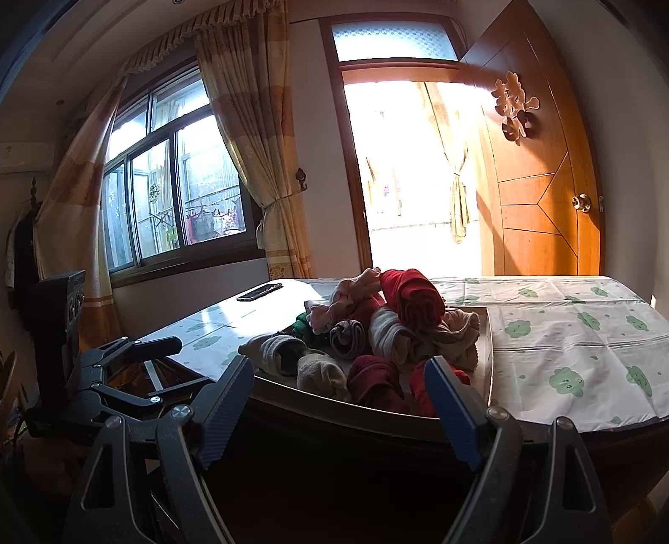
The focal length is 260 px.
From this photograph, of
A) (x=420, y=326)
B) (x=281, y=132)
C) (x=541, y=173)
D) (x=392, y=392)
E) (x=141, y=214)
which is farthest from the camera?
(x=141, y=214)

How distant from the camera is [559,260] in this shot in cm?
71.0

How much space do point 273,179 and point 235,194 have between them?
36.0cm

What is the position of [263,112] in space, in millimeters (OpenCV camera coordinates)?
(-397, -895, 1210)

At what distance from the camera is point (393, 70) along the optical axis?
1211mm

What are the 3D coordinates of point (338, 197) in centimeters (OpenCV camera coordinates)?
(2.0, -40.5, 136.1)

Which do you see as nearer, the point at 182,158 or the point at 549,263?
the point at 549,263

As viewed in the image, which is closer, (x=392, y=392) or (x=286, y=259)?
(x=392, y=392)

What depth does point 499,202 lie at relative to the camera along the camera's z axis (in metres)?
1.102

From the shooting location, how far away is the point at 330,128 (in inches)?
50.35

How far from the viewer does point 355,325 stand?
0.341 meters

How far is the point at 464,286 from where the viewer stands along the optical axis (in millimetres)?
551

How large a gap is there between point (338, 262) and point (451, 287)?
92.0 centimetres

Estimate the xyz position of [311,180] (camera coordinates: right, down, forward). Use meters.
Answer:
(-0.125, -0.503, 1.352)

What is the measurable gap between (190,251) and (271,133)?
0.935m

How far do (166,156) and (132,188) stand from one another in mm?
448

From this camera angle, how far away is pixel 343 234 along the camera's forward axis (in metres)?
1.402

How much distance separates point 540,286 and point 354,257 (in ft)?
3.415

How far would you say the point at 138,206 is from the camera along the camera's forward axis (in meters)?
1.618

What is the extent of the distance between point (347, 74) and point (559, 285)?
5.070 ft

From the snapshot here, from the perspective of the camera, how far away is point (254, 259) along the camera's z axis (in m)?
1.461

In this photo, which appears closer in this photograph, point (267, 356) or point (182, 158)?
point (267, 356)

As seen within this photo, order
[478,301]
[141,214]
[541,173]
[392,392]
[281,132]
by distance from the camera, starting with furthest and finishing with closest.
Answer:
[141,214]
[281,132]
[541,173]
[478,301]
[392,392]
